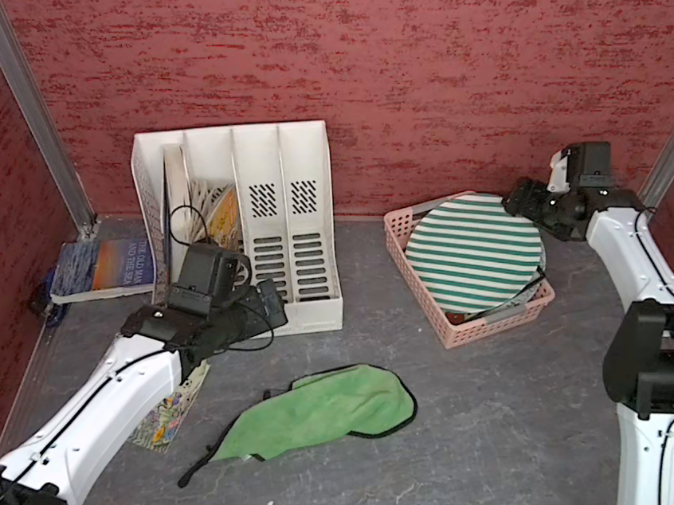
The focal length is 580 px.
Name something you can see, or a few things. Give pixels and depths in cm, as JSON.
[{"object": "blue book", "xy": [76, 261], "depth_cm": 113.4}]
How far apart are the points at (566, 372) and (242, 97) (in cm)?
75.1
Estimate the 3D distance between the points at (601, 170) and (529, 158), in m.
0.330
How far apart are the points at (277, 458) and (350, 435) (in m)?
0.120
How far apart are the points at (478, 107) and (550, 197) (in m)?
0.239
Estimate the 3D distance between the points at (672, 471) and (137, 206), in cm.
84.4
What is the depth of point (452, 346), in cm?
102.6
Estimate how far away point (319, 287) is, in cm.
111.6
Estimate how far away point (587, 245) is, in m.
0.788
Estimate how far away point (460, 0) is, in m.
0.901
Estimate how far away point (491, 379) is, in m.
0.997
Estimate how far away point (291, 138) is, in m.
1.027
